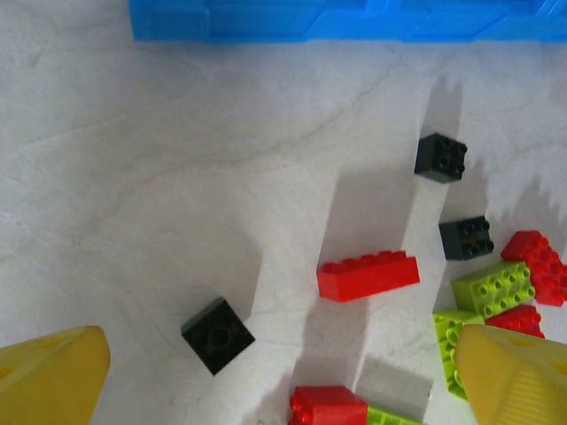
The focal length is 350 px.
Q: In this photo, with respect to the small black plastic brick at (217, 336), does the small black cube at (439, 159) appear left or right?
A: Right.
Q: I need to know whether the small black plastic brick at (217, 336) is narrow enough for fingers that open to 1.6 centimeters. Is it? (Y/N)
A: N.
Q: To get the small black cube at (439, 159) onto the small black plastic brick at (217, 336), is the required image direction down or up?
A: Down.
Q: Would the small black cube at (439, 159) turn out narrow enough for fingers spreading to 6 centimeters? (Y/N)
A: Y.
